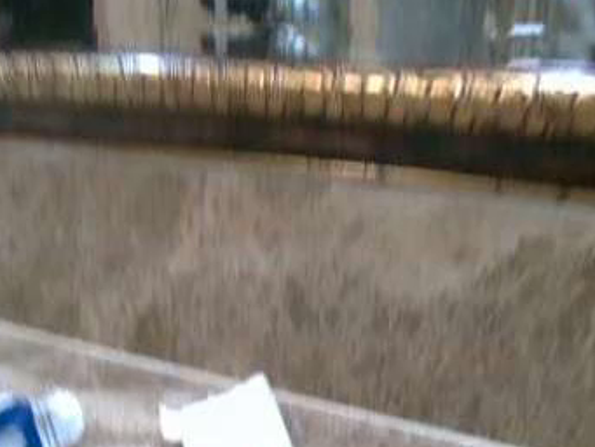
The actual distance between the point at (x=98, y=215) and the point at (x=355, y=88) is close to 224 mm.
The estimated depth of the point at (x=187, y=196) from the camera is 424 mm.
Comparing the point at (x=355, y=88) and the point at (x=112, y=393), the more distant object is the point at (x=112, y=393).
The depth of the point at (x=164, y=140) is 426 mm.
